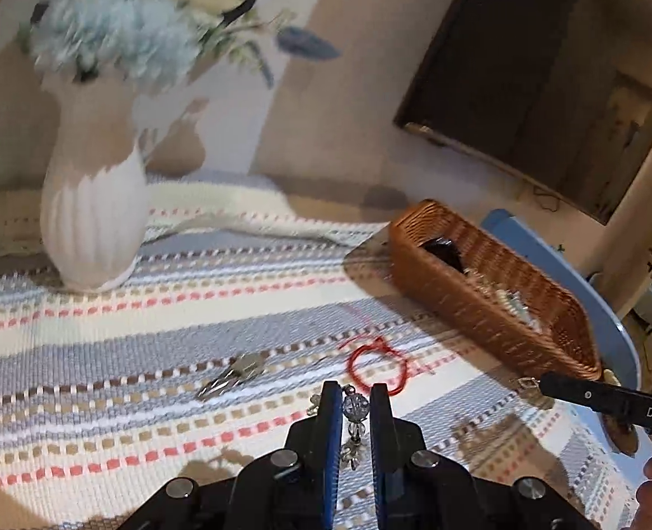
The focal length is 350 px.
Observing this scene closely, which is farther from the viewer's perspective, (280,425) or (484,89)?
(484,89)

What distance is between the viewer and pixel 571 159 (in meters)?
0.491

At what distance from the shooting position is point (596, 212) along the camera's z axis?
71.4cm

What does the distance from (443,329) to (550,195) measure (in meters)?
0.652

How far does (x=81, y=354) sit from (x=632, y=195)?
1.893 m

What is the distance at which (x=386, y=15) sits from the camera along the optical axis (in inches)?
12.50

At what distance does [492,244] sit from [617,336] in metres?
0.268

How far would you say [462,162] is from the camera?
21.35 inches

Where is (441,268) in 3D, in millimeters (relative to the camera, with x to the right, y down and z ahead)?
(110, 2, 317)

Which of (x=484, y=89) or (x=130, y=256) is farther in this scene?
(x=484, y=89)

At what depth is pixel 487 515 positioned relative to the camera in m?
0.054

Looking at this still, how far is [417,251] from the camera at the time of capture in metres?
0.325

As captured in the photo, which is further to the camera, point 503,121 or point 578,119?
point 578,119

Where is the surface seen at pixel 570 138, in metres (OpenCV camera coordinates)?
(0.404, -0.231, 0.447)

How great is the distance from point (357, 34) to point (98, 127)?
0.955ft

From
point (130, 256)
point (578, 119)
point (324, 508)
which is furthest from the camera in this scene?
point (578, 119)

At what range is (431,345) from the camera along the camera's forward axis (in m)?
0.324

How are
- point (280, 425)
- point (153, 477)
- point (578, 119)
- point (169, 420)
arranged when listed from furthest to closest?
point (578, 119), point (280, 425), point (169, 420), point (153, 477)

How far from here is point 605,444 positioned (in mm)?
278

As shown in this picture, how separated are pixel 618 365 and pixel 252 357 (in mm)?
549

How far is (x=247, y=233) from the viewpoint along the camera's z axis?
14.47 inches

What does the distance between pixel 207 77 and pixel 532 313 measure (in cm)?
50.9

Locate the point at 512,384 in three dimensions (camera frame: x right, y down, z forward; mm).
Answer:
(201, 126, 315)
